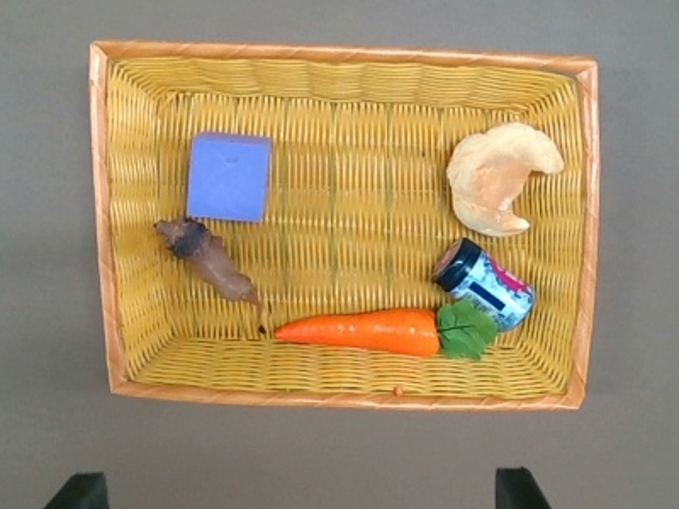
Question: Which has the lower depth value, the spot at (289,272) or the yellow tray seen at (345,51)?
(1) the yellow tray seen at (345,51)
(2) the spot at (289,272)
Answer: (1) the yellow tray seen at (345,51)

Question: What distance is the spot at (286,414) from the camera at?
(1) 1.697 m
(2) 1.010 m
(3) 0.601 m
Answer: (3) 0.601 m

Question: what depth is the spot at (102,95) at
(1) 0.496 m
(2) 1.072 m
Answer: (1) 0.496 m

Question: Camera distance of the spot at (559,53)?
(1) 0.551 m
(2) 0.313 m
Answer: (1) 0.551 m

